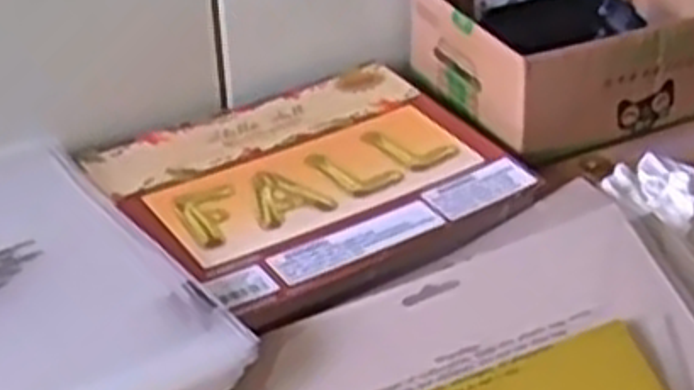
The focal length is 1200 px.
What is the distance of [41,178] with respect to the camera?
0.636m

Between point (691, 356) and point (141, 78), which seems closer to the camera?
point (691, 356)

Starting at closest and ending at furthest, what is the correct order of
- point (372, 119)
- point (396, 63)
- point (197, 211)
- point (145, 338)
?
point (145, 338) → point (197, 211) → point (372, 119) → point (396, 63)

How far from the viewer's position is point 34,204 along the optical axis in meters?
0.618

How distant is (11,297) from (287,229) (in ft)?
0.444

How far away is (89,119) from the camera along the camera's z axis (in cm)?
72.5

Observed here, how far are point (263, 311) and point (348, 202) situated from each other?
0.319 ft

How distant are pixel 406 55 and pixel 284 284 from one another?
0.253m

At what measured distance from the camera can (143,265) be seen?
57.5 cm

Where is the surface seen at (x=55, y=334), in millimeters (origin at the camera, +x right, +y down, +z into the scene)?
(-127, 61, 536)

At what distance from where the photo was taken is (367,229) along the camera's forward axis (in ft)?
1.995

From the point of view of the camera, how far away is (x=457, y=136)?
2.221ft

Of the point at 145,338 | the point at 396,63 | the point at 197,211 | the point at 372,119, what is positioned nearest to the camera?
the point at 145,338

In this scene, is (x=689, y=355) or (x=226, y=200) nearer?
(x=689, y=355)

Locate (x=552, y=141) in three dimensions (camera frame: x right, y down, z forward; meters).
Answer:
(0.119, -0.031, 0.687)

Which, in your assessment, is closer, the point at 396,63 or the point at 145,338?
the point at 145,338

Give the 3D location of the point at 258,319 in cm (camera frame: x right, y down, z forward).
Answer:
(-4.0, 5.7, 55.2)

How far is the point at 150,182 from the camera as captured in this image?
2.138 ft

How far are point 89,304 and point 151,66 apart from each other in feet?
0.679

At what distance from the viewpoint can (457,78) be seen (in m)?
0.710

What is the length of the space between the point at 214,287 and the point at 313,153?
5.03 inches

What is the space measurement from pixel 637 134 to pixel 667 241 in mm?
182

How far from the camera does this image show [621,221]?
54.8 centimetres
